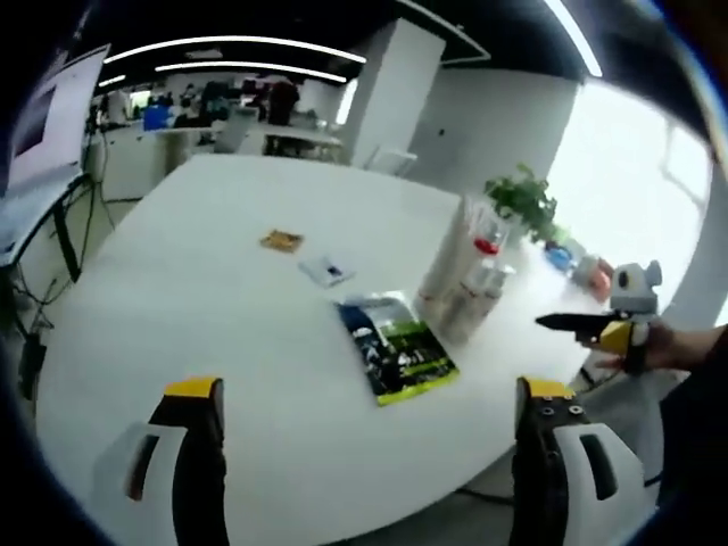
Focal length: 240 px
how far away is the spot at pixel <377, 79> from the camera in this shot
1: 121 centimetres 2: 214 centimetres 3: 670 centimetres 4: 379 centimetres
2
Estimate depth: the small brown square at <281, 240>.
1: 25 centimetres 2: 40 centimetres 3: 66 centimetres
2
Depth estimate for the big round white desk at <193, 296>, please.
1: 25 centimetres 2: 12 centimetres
1
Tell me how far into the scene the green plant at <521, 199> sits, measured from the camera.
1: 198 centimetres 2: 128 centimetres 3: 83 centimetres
3
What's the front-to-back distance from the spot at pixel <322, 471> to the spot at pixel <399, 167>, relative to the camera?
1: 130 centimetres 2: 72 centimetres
1
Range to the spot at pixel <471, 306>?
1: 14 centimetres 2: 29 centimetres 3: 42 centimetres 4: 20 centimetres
2
